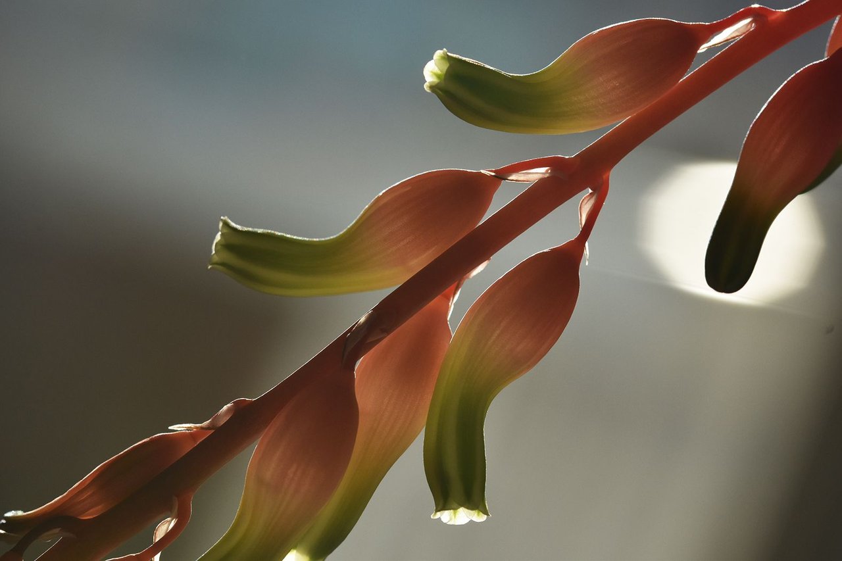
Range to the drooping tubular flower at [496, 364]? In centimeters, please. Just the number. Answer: 7.9
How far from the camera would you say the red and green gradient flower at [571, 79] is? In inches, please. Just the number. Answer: 3.2
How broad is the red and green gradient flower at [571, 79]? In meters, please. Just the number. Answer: 0.006
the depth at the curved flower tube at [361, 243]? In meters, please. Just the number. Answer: 0.081
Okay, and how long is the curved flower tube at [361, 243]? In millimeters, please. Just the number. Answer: 22
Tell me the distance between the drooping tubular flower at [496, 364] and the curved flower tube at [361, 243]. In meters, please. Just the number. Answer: 0.014
